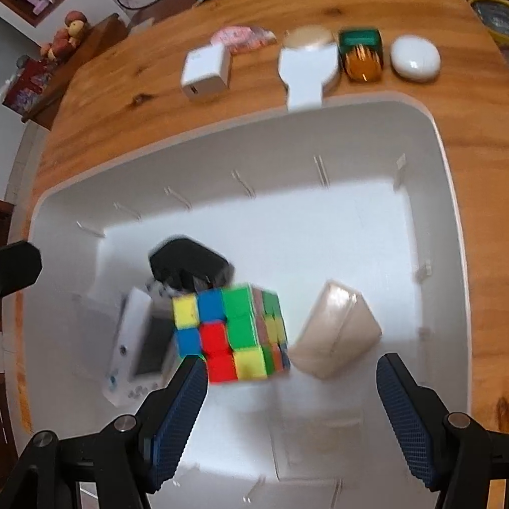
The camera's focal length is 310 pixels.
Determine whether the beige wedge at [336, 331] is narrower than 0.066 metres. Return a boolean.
true
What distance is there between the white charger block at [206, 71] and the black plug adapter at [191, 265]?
0.196 metres
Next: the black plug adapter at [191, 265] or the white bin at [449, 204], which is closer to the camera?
the white bin
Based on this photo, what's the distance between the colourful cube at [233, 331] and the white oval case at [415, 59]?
0.258 metres
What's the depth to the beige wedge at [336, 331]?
0.183 metres
